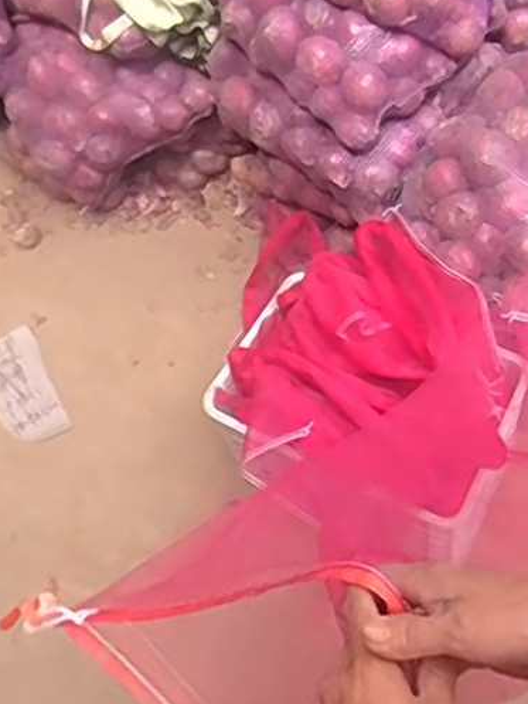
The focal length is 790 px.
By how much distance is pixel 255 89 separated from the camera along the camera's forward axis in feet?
5.265

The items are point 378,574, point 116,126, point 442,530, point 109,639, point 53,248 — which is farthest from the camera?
point 53,248

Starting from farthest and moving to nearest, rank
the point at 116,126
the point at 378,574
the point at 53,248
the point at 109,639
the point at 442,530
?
the point at 53,248 → the point at 116,126 → the point at 442,530 → the point at 109,639 → the point at 378,574

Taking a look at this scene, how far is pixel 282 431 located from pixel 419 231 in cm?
42.3

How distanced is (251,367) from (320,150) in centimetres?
45.4

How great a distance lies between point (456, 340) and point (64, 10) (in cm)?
113.0

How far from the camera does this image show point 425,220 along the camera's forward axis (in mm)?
1387

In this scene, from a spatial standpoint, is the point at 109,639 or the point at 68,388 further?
the point at 68,388

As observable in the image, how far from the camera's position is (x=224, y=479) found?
66.71 inches

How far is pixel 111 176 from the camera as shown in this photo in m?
1.942

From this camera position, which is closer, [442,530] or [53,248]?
[442,530]

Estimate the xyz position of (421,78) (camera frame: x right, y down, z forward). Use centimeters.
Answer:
(28.6, -50.0, 138.8)

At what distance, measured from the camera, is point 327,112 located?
4.676ft

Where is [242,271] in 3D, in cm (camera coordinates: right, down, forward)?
(-4.8, -19.9, 193.4)

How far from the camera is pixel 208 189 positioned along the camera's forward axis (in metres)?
2.054

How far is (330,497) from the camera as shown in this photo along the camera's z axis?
1.328 meters

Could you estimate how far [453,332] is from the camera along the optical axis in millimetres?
1258

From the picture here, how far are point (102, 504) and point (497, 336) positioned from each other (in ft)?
2.892

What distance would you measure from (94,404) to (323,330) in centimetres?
68.1

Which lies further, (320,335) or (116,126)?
(116,126)

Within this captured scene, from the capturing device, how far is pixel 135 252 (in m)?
1.998

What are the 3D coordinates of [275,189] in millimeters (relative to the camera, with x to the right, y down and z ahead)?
(27, -368, 1765)

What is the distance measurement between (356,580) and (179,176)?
1.678m
